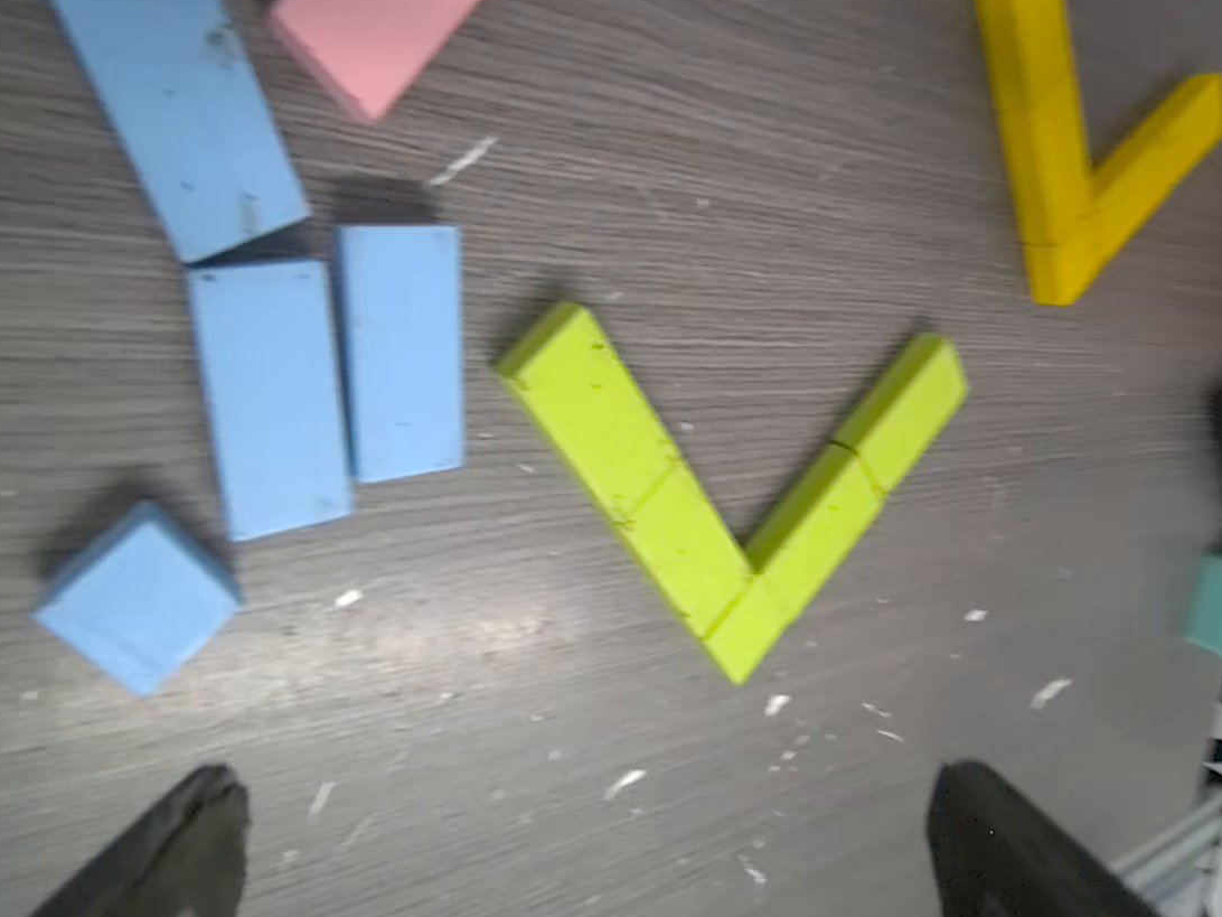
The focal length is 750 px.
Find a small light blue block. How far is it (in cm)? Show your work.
Pixel: (261, 308)
Edges: (256, 264), (290, 528)
Size in the image = √((290 − 256)² + (528 − 264)²) = 266 px
Real size ≈ 6.1 cm
Depth = focal length × real size / size in the image = 750 × 6.1 / 266 = 17.2 cm
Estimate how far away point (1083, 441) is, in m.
0.391
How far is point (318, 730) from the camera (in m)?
0.212
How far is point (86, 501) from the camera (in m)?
0.174
